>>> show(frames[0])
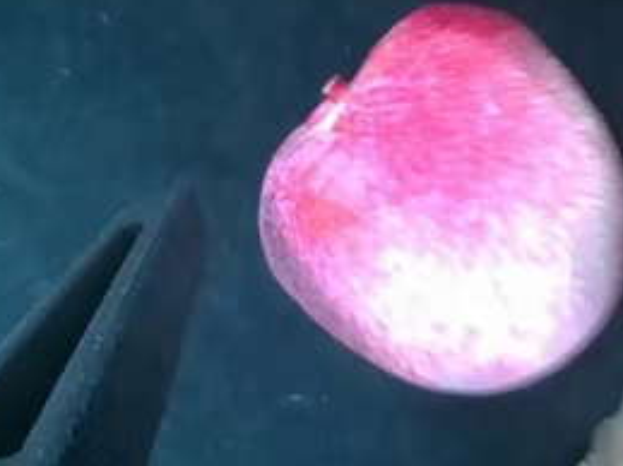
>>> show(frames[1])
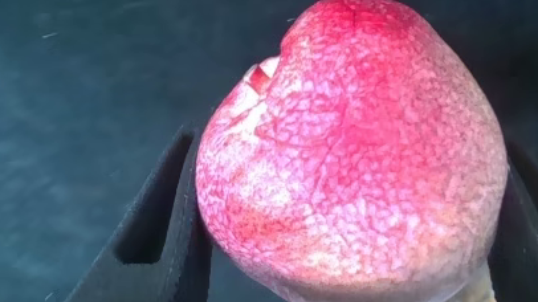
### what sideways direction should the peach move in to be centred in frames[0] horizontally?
left

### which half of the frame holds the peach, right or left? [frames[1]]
right

